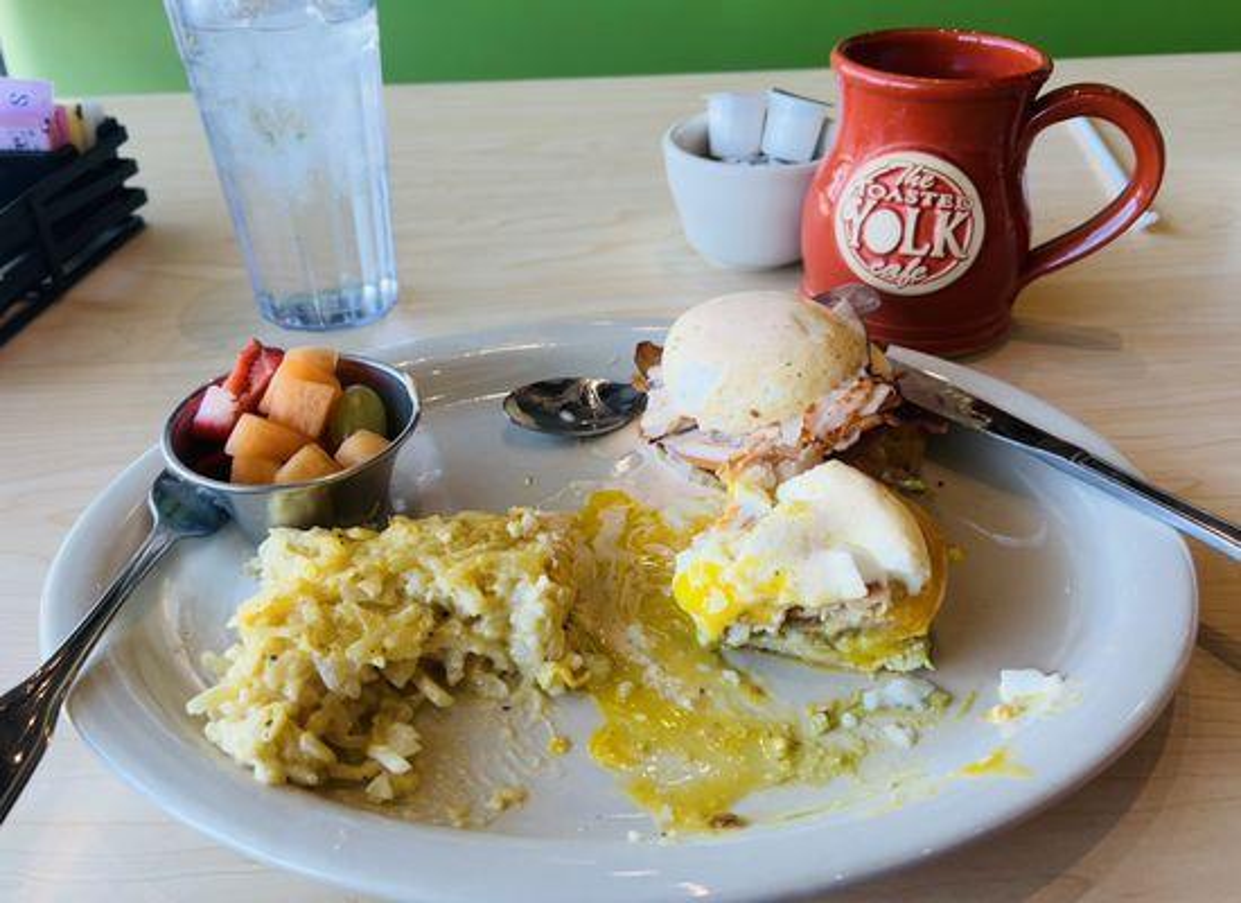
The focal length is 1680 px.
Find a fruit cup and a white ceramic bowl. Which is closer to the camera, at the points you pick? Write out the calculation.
Fruit cup: pixel (310, 493), depth ≈ 50.2 cm
White ceramic bowl: pixel (734, 202), depth ≈ 64.8 cm
Depths: 50.2 < 64.8
Answer: fruit cup
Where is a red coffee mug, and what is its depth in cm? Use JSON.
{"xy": [951, 183], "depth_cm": 56.8}
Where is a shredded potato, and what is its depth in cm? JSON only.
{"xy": [386, 640], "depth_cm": 46.1}
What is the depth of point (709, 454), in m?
0.54
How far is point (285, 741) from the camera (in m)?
0.43
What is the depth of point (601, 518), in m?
0.53
